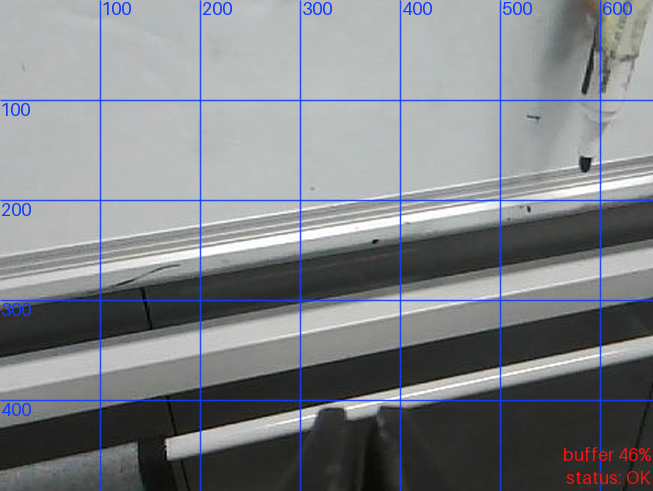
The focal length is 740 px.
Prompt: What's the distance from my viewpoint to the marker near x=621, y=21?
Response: 235 mm

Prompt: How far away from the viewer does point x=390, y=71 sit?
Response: 253 mm

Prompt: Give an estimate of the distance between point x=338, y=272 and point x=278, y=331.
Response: 34 mm

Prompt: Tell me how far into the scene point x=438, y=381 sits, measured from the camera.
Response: 352 mm

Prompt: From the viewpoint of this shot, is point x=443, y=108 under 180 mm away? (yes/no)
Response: no

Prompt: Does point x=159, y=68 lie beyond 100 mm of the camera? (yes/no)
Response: yes

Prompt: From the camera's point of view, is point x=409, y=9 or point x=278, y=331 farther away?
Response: point x=278, y=331

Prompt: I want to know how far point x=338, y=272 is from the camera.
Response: 300 mm

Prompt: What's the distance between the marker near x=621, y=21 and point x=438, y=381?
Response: 184 mm

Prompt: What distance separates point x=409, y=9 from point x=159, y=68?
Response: 82 mm

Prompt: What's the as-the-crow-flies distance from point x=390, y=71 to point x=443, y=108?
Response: 25 mm

